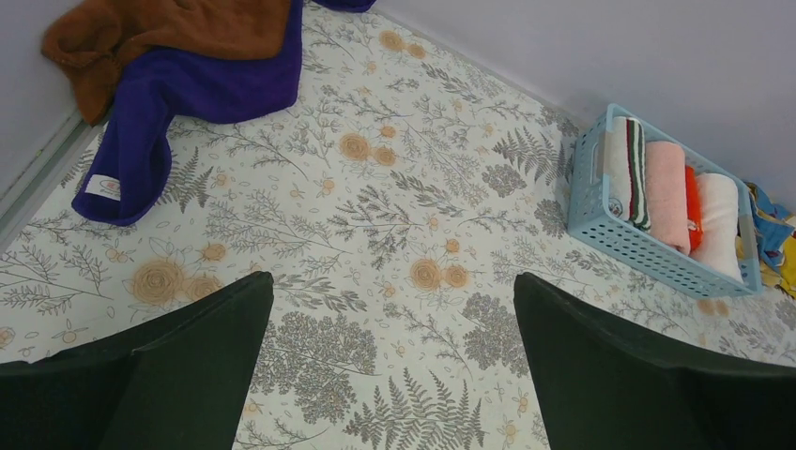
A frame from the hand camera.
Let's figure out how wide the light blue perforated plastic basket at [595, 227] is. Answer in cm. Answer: 30.7 centimeters
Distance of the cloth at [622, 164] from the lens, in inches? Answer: 22.2 inches
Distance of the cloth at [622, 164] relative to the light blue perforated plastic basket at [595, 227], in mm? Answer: 100 millimeters
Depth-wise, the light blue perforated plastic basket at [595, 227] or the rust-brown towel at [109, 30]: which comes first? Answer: The rust-brown towel
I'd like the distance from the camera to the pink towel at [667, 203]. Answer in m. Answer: 0.571 meters
